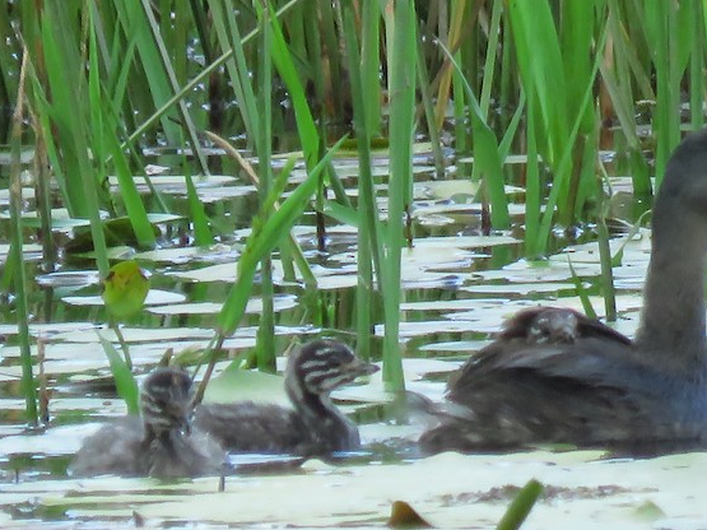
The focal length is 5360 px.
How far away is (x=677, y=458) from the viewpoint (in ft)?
32.2

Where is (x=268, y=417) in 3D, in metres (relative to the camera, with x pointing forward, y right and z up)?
(10.82, -0.17, -0.31)

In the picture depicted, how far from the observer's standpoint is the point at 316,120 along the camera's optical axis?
2027 cm

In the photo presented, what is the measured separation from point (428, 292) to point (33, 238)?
224cm

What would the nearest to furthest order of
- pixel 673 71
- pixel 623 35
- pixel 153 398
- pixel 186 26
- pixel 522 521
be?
pixel 522 521, pixel 153 398, pixel 673 71, pixel 623 35, pixel 186 26

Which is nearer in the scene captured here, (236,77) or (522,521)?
(522,521)

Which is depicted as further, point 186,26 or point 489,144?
point 186,26

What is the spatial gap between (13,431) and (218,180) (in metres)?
7.10

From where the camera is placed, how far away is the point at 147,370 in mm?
11691

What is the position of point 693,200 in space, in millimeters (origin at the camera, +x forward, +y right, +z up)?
(11754, 746, 141)

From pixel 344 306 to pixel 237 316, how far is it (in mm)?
2601

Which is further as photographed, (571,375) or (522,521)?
(571,375)

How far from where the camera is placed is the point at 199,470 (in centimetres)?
1002

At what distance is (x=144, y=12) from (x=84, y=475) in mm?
4877

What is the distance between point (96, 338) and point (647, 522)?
177 inches

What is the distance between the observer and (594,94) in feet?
53.6

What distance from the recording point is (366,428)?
36.5ft

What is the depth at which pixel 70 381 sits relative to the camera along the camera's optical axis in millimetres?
11887

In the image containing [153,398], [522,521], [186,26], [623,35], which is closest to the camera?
[522,521]

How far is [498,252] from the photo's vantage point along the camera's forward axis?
1476cm

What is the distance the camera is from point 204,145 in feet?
64.7

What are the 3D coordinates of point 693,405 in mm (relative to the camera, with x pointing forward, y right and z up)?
(10887, 691, -286)

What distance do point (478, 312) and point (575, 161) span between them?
2.01 metres
